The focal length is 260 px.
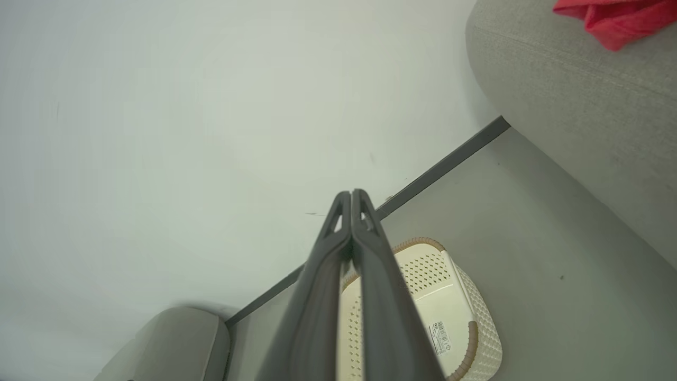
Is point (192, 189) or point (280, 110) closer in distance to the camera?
point (280, 110)

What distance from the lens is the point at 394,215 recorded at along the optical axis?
778 millimetres

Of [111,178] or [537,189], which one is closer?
[537,189]

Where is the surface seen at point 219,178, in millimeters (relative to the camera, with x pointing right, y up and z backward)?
(-323, 26, -699)

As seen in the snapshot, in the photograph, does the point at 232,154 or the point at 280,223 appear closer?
the point at 232,154

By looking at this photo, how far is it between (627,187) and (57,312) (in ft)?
6.122

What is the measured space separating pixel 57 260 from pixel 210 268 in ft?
1.865

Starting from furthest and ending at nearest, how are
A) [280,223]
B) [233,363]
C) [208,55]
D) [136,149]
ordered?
1. [233,363]
2. [280,223]
3. [136,149]
4. [208,55]

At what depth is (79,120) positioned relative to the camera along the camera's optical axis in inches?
21.68

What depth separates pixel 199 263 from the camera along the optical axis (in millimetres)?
949

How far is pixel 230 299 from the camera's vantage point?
3.666ft

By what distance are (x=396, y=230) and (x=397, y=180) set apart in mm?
142

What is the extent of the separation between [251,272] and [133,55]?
77.3 centimetres

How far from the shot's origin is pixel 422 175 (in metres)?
0.710

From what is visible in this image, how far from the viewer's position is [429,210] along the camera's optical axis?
692mm

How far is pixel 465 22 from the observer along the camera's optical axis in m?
0.472

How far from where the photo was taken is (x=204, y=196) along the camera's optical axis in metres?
0.738

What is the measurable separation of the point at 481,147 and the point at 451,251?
0.900 ft

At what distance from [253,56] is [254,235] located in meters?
0.554

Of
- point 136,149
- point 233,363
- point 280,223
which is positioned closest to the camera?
point 136,149

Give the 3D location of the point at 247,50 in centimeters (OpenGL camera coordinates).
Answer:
(-17.6, 26.1, -49.4)

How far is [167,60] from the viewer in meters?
0.489

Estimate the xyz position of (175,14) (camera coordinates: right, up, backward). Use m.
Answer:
(-0.286, 0.300, -0.439)
